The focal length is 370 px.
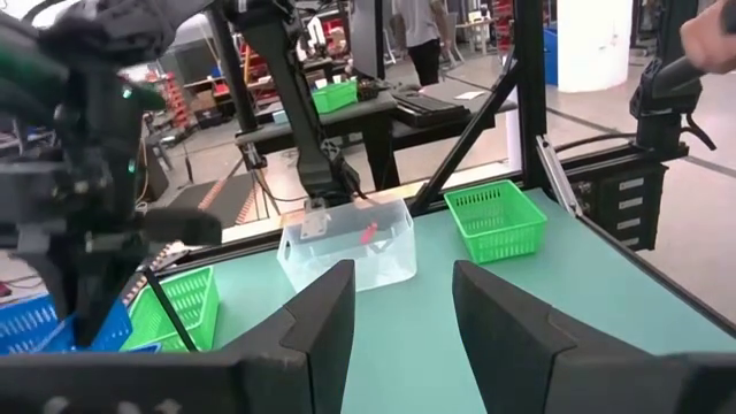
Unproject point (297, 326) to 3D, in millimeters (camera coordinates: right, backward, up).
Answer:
(-13, -66, -21)

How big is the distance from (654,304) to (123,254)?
0.51 metres

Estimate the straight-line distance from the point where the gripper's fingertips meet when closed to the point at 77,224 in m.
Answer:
0.25

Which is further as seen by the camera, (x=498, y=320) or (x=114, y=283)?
(x=114, y=283)

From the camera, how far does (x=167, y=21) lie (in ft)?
1.07

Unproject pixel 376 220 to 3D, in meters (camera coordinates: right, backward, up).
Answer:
(0.009, -0.653, -0.017)

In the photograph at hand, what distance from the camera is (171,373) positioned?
0.115 feet

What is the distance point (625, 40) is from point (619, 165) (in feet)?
11.04

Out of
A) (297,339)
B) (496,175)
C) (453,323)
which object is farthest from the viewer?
(496,175)

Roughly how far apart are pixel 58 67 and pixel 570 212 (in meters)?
0.64

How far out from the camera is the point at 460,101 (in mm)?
1077

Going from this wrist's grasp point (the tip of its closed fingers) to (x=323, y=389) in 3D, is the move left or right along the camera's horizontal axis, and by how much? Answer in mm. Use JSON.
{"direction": "left", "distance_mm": 19}

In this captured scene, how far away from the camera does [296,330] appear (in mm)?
65

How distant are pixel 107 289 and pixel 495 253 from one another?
0.45m

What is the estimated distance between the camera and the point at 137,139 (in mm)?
301

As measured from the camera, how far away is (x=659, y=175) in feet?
2.25

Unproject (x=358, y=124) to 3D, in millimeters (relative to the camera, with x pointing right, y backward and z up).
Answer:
(-37, -1035, 238)

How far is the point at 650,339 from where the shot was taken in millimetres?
364

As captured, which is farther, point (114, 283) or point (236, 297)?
point (236, 297)

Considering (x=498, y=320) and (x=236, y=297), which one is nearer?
(x=498, y=320)

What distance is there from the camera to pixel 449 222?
65.4cm

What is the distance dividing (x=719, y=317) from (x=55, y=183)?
1.861ft

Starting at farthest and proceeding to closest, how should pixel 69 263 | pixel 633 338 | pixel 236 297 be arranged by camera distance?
pixel 236 297, pixel 633 338, pixel 69 263

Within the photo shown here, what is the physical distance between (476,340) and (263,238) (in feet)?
2.27

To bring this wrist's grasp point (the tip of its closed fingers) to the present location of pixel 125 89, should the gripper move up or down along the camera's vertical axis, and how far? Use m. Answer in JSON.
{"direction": "up", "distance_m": 0.116}

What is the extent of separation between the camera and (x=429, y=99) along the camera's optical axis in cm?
115.5

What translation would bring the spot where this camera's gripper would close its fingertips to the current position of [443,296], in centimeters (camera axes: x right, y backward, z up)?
(8.4, -38.0, -9.3)
